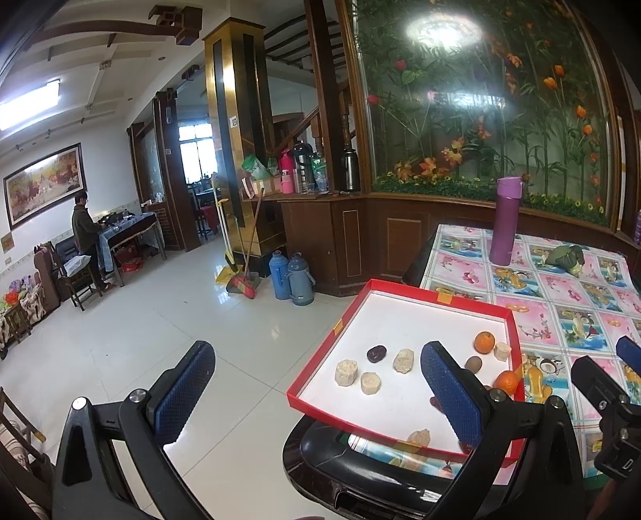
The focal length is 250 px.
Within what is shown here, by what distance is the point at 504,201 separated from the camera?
43.7cm

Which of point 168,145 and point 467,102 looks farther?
point 168,145

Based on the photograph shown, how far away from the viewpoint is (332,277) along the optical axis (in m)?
1.795

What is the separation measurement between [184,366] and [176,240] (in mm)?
3918

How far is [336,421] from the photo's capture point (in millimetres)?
209

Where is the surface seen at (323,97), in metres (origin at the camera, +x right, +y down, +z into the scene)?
(0.035, -1.156, 1.357)

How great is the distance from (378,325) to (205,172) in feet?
17.147

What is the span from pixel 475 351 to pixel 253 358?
1.293 meters

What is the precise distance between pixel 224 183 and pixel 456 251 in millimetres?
2090

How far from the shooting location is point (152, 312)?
1.897 m

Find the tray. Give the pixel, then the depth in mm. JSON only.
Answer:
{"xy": [435, 297], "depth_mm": 379}

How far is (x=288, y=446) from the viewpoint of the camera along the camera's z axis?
9.01 inches

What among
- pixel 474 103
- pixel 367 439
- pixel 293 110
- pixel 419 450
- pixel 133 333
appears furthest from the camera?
pixel 293 110

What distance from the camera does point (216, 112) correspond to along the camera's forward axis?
5.824 feet

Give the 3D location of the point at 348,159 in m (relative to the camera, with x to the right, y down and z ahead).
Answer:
(0.212, -0.768, 1.573)

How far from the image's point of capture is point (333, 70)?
1359mm

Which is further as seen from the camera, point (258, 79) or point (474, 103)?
point (258, 79)

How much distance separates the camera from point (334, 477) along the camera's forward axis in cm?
17.6

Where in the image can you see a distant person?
(82, 224)
